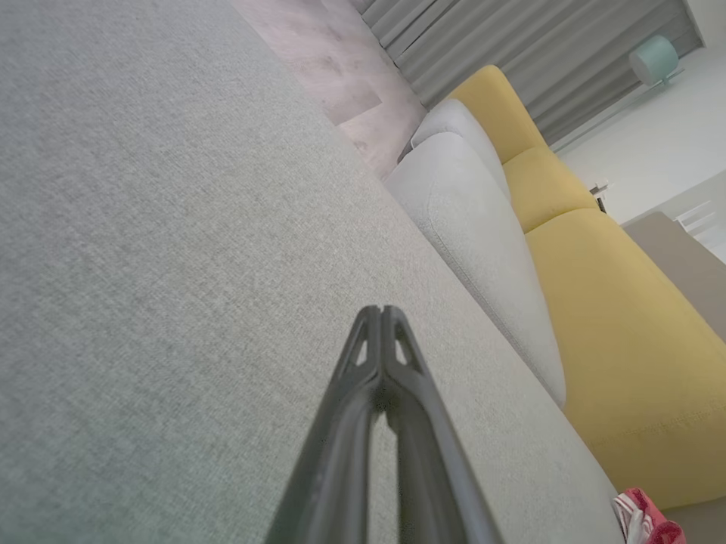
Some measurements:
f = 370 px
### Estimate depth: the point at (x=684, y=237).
Looks like 1408 millimeters.

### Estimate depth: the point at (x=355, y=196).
Looks like 325 millimeters.

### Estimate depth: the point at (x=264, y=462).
Looks like 145 millimeters.

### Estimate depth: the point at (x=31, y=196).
Looks like 132 millimeters.

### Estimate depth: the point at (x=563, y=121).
Looks like 3213 millimeters.

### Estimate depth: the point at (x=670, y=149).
Looks like 1931 millimeters.

